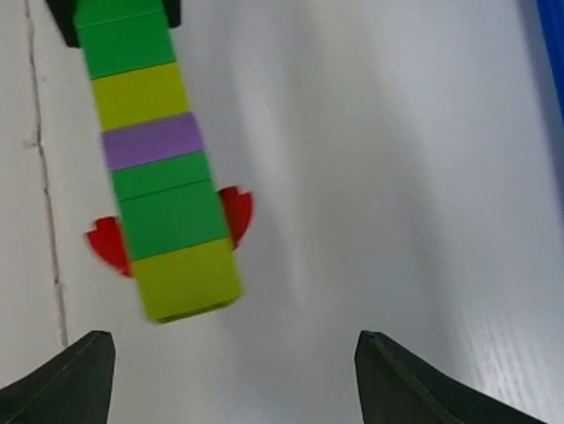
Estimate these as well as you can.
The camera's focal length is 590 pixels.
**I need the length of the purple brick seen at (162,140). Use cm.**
3.1 cm.

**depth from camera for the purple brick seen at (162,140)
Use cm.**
18.8 cm.

